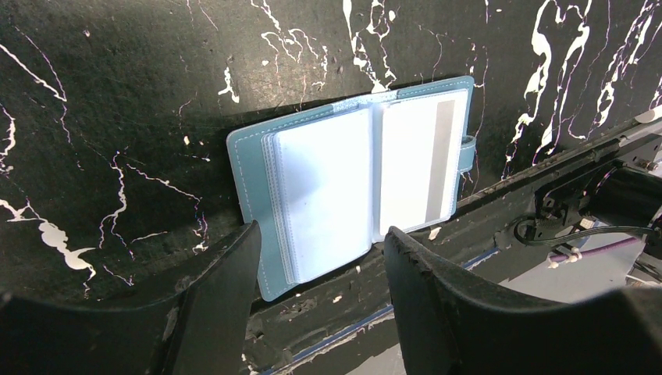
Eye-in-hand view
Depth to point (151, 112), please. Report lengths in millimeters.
143 millimeters
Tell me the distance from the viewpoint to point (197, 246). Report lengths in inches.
7.1 inches
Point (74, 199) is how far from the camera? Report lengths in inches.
5.7 inches
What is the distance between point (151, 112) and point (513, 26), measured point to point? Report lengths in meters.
0.220 meters
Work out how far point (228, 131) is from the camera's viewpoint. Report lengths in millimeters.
161 millimeters
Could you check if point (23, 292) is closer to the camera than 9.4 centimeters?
No
